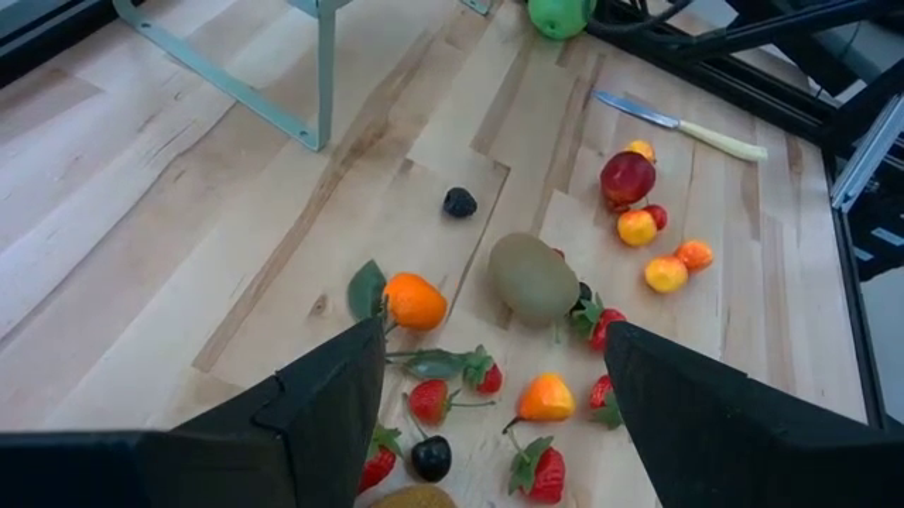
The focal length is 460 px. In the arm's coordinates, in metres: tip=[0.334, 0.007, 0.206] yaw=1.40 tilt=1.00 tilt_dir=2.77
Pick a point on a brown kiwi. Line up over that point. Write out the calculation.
Brown kiwi: at (533, 275)
Spot straight below the gripper: (381, 472)
Gap right in the picture: about 0.091 m
Gap up in the picture: about 0.127 m
Picture right, in the arm's axes = (cos(yaw), sin(yaw)) = (cos(1.40), sin(1.40)) = (0.170, 0.985)
Picture up, in the arm's axes = (-sin(yaw), cos(yaw)) = (-0.985, 0.170)
Move = gap right * picture right + gap up * picture up = 0.091 * (0.170, 0.985) + 0.127 * (-0.985, 0.170) = (-0.110, 0.111) m
Target = tip + move = (0.334, 0.007) + (-0.110, 0.111) = (0.224, 0.118) m
Distance to move = sqrt((-0.110)^2 + 0.111^2) = 0.156 m
Lined up before the move (within 0.02 m)? 0.156 >= 0.02, so no
